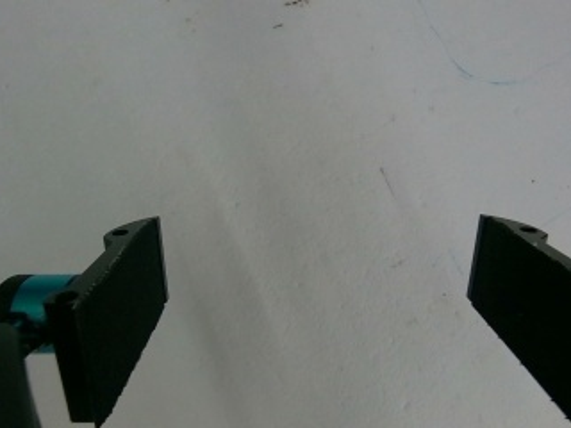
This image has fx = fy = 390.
Input: Are the camera and point (43,115) separated by more than 14in? (Y/N)
Output: N
Input: Are the camera and point (398,382) separated by more than 3.2in? (Y/N)
Output: Y
Input: Are the camera and point (429,98) separated by more than 3in? (Y/N)
Output: Y
Input: Are the camera and point (288,123) separated by more than 10in? (Y/N)
Output: N
Input: Are the camera and point (348,91) separated by more than 20in? (Y/N)
Output: N
Input: Are the camera and point (327,86) separated by more than 3in? (Y/N)
Output: Y
Input: In this picture, how far from the camera is point (52,97), in inches?
Output: approx. 6.3in
Input: How far is point (327,86) from point (288,123), in inches?
Output: approx. 1.1in
